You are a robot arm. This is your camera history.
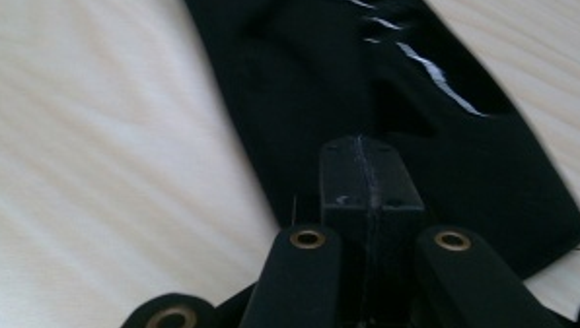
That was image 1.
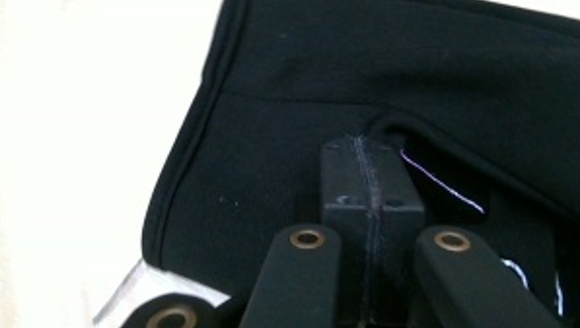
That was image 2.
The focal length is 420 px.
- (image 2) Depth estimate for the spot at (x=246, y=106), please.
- That's 14.2 centimeters.
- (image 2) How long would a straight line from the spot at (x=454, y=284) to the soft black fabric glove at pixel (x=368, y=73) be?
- That's roughly 8.3 centimeters.
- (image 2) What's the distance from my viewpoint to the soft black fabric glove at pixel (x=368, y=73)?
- That's 12.8 centimeters.
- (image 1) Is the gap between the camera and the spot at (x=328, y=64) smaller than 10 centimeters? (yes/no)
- no
